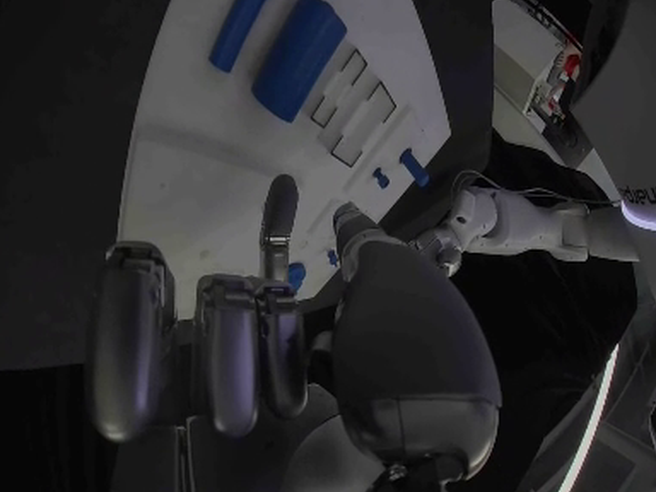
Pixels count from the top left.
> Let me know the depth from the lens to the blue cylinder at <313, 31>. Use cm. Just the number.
10.4
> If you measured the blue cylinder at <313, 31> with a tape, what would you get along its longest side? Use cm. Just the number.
6.1
